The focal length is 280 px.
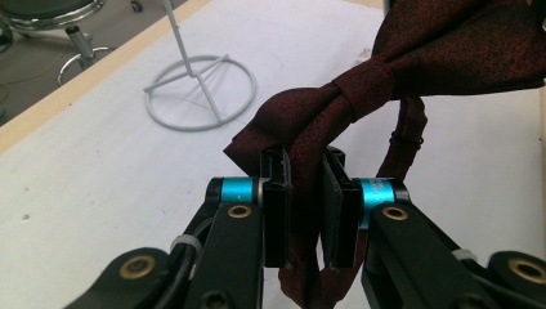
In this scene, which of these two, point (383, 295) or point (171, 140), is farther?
point (171, 140)

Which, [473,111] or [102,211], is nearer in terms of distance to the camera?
[102,211]

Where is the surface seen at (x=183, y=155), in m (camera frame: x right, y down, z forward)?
(-0.095, 0.001, 0.295)

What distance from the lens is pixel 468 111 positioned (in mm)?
322

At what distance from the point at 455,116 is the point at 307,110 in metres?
0.304

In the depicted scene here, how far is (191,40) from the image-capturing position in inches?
16.47

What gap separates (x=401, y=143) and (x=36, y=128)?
1.355 ft

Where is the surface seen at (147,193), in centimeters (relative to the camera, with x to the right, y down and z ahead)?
(-12.1, 3.8, 26.9)

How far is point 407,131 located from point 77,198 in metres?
0.294

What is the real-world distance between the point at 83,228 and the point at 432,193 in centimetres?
32.2

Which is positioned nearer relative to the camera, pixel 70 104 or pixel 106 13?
pixel 70 104

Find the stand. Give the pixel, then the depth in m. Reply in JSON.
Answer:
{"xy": [198, 93], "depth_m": 0.350}

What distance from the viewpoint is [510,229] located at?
0.240 meters

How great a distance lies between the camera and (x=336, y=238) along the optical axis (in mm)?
75

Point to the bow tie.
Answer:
[359, 90]

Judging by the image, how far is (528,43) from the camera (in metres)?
0.074

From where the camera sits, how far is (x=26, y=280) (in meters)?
0.226

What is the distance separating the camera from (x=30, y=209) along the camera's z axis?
0.262 m

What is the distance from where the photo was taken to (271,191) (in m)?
0.073
